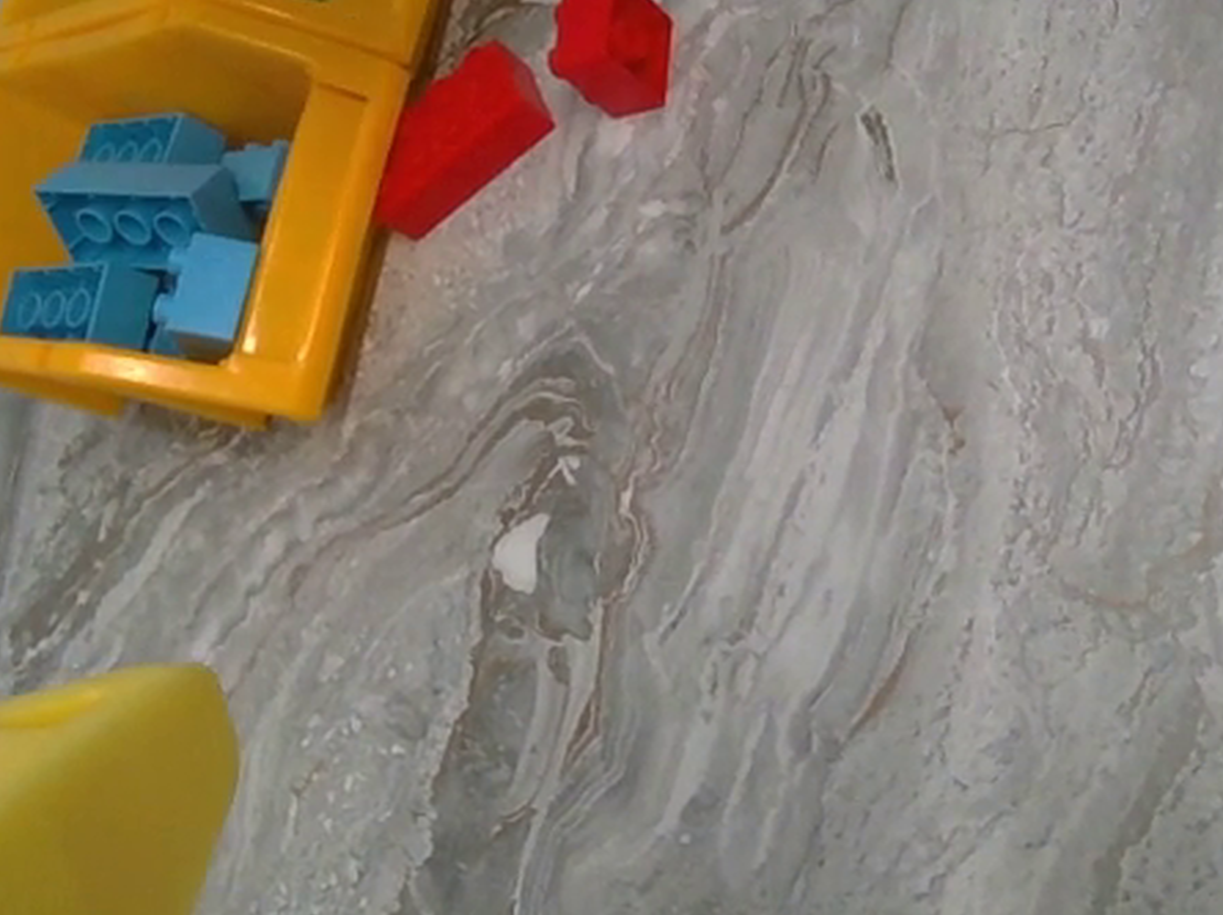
The overall length of the blue lego at (x=133, y=212) works out to 7cm.
The depth of the blue lego at (x=133, y=212) is 35cm.
